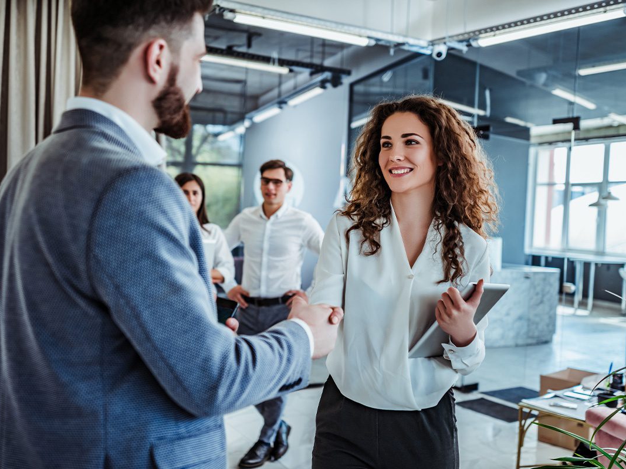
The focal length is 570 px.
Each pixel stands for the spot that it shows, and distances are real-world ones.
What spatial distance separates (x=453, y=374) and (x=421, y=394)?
0.12m

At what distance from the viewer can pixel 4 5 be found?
14.2 ft

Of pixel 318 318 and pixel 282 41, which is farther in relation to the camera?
pixel 282 41

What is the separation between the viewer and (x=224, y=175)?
636 cm

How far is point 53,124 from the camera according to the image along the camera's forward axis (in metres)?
4.49

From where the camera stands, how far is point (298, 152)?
7.29 m

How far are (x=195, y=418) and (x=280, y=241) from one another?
356cm

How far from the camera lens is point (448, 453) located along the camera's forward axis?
158cm

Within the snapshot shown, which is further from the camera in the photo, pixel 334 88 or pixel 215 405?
pixel 334 88

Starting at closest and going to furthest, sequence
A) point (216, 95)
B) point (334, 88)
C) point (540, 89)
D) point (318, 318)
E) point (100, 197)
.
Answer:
1. point (100, 197)
2. point (318, 318)
3. point (540, 89)
4. point (216, 95)
5. point (334, 88)

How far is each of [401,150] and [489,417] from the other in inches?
146

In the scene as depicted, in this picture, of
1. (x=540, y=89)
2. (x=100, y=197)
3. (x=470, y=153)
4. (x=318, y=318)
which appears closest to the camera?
(x=100, y=197)

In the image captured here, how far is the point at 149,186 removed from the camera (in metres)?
0.80

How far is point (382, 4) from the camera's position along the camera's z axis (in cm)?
631

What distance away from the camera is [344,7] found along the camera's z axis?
6.18 meters

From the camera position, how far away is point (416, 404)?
1547 mm

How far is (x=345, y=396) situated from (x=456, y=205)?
2.19 feet

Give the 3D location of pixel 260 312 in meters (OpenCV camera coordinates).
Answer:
(-0.39, 0.58, 4.26)

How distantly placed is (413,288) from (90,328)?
1022mm

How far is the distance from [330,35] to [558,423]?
3.66 metres

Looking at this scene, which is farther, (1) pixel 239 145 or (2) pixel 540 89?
(1) pixel 239 145

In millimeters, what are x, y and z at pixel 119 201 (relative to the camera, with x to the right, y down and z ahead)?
(-263, -45, 780)

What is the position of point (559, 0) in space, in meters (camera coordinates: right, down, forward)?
(2.19, -2.08, 5.08)
